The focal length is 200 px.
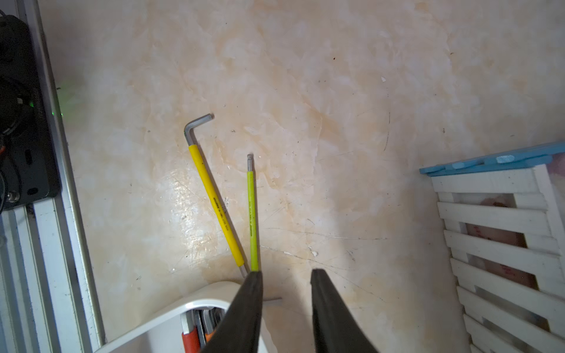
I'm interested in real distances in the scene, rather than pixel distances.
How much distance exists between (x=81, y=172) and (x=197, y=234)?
0.150m

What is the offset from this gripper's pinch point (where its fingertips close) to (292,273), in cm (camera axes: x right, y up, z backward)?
(1.0, -5.8, -13.8)

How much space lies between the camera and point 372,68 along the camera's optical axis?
0.849 feet

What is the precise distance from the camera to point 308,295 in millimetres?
232

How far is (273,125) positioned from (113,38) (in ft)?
0.723

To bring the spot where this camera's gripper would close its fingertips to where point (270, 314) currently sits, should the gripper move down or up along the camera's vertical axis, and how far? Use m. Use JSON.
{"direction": "down", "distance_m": 0.100}

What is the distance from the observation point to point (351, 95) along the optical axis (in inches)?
10.00

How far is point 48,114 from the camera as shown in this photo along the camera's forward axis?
0.748ft

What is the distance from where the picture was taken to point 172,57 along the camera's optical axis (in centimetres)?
24.5

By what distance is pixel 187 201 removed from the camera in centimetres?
23.3

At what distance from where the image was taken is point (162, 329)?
0.720ft

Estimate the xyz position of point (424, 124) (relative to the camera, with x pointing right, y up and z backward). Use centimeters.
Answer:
(18.3, 6.0, -25.7)

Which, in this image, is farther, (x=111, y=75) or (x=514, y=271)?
(x=111, y=75)

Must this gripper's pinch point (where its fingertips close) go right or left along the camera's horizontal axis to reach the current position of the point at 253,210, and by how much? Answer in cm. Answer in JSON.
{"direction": "left", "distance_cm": 3.6}

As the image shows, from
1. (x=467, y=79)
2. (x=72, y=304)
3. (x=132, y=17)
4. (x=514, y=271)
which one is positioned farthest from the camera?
(x=467, y=79)

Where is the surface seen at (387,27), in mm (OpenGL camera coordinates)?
(139, 183, -264)

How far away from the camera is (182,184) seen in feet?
0.768

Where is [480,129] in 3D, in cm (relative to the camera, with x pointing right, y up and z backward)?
(26.1, 5.5, -26.1)

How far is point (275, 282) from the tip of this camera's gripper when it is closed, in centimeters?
15.2

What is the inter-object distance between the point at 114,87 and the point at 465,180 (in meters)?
0.408

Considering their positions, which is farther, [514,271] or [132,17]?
[132,17]

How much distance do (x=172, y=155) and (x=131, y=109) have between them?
0.072 meters

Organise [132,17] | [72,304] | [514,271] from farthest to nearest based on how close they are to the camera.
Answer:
[132,17] > [72,304] > [514,271]

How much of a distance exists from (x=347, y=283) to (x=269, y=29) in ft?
1.015

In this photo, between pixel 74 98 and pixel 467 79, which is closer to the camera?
pixel 74 98

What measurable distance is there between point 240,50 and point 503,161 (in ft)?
0.942

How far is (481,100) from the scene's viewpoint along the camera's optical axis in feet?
0.867
